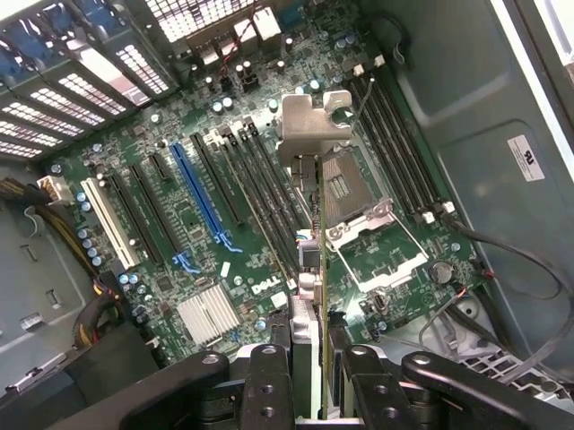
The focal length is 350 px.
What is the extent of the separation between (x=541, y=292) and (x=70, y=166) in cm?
40.4

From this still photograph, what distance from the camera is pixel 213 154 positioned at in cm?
31.8

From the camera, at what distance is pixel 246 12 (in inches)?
11.26

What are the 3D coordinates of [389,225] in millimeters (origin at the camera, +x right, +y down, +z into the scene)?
(96, 5, 326)

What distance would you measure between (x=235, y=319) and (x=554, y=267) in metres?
0.248

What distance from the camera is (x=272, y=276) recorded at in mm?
324

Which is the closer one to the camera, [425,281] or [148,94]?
[148,94]

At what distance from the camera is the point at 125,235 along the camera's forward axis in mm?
315

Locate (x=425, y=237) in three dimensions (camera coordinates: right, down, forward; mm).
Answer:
(130, 17, 328)

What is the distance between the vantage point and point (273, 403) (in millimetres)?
79

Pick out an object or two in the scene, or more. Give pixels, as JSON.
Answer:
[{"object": "gpu", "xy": [314, 126]}]

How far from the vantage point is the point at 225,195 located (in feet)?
1.026

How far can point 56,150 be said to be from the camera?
1.024 feet

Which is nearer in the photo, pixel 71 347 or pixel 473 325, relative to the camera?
pixel 71 347

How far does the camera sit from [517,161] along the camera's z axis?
228 millimetres

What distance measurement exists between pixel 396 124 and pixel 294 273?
16.6 centimetres

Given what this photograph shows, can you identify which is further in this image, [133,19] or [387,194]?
[387,194]

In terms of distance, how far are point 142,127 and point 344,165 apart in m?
0.186
